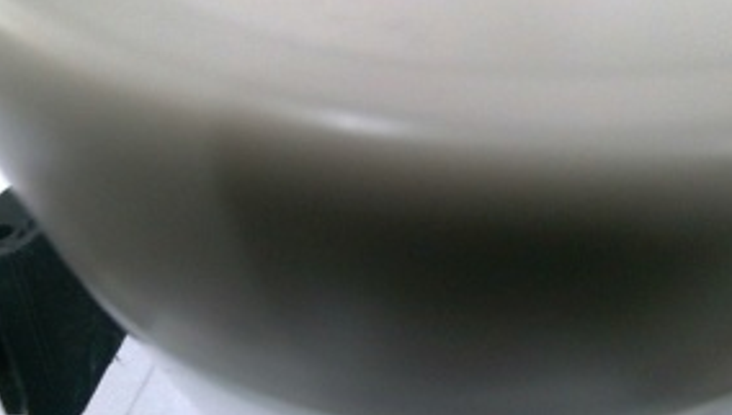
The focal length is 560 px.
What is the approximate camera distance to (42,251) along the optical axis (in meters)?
0.074

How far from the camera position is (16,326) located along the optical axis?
0.238 ft

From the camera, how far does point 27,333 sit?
0.240 ft

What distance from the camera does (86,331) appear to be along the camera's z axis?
0.267 ft

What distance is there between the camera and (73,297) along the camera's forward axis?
7.9cm

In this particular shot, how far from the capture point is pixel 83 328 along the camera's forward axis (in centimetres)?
8.1
